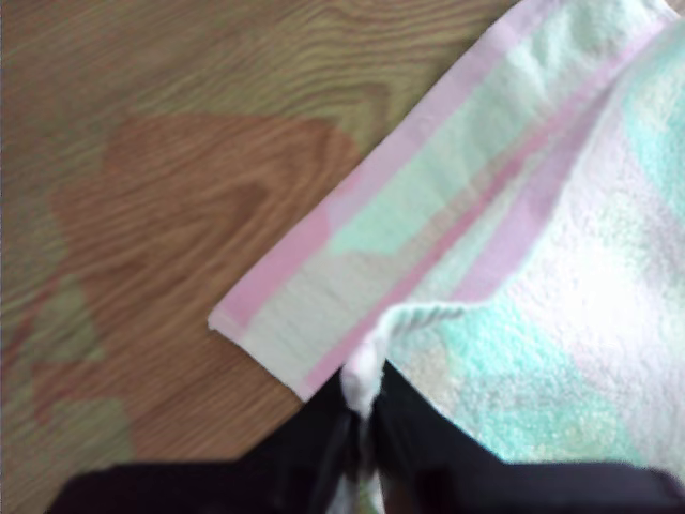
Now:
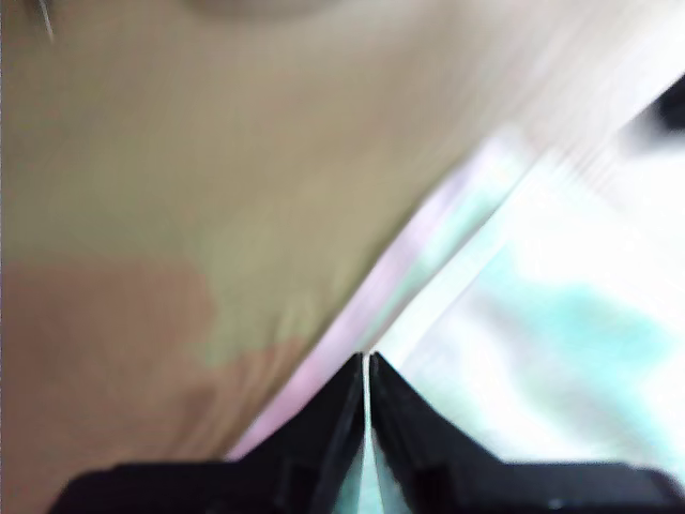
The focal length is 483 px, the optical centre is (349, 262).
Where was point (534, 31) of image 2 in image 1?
out of view
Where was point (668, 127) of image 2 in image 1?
out of view
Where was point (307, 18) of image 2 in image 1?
out of view
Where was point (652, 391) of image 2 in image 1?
out of view
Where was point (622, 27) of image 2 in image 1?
out of view
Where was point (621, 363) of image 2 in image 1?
out of view
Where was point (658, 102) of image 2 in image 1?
out of view
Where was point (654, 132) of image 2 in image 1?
out of view
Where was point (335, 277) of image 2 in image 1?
[403, 77]
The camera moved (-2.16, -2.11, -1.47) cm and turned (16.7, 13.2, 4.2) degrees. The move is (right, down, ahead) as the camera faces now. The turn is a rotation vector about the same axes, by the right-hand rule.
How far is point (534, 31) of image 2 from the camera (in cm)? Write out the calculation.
In image 1: out of view, so can't triangulate
Depth ≈ 32.1 cm
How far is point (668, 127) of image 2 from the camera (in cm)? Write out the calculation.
In image 1: out of view, so can't triangulate
Depth ≈ 17.9 cm
